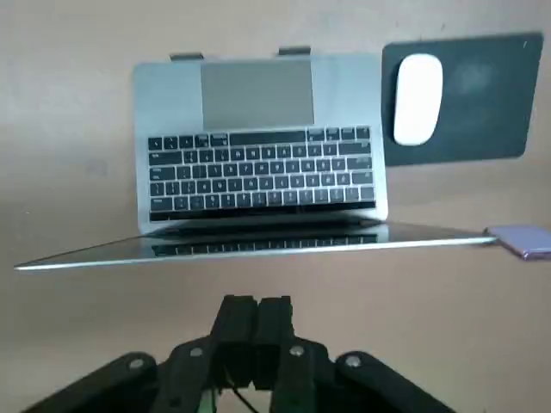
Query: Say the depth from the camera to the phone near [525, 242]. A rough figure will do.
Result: About 18 inches
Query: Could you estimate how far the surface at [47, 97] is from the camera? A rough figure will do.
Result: About 17 inches
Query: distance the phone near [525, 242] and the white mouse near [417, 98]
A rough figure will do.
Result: About 10 inches
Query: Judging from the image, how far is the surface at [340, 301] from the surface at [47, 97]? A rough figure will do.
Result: About 20 inches
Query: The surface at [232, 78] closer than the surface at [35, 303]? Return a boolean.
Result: True
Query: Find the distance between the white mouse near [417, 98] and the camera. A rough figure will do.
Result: About 17 inches
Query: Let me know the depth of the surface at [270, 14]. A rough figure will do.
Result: About 16 inches
